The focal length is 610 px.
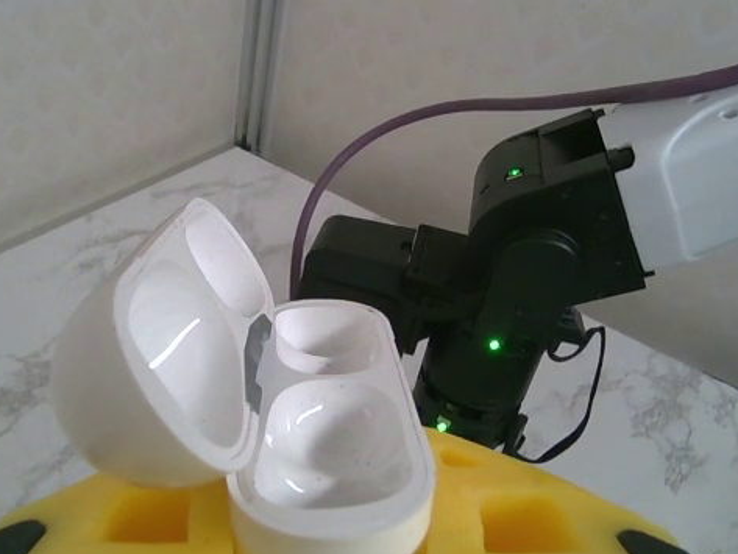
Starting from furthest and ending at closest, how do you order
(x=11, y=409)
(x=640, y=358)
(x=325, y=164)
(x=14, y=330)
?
(x=325, y=164) > (x=640, y=358) > (x=14, y=330) > (x=11, y=409)

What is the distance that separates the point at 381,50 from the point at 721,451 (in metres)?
0.55

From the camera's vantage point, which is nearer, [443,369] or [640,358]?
[443,369]

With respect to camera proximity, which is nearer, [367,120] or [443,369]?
[443,369]

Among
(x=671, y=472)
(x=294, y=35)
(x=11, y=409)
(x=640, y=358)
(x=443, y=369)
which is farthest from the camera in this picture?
(x=294, y=35)

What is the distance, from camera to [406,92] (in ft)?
2.45

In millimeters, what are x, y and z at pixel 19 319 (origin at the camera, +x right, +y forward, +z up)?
(-295, 494, -36)

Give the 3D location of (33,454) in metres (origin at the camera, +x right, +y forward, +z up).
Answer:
(-0.230, 0.402, -0.122)

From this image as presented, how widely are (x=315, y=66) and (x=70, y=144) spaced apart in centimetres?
32.6

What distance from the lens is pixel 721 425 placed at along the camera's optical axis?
59.6 centimetres

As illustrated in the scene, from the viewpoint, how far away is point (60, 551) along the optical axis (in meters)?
0.06

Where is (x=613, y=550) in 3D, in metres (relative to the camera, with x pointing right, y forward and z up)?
(0.024, 0.063, -0.027)

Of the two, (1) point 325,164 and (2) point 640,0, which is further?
(1) point 325,164

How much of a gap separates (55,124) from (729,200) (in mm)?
575

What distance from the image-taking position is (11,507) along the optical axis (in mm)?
370

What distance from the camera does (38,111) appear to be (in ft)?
1.82

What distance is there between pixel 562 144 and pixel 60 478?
0.37m

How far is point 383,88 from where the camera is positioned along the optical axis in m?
0.76

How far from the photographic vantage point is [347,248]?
29.8 cm

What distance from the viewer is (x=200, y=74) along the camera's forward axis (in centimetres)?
73.9

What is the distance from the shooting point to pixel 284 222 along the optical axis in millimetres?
703

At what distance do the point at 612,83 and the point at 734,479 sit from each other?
0.39 metres

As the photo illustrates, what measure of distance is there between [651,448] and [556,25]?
420 millimetres
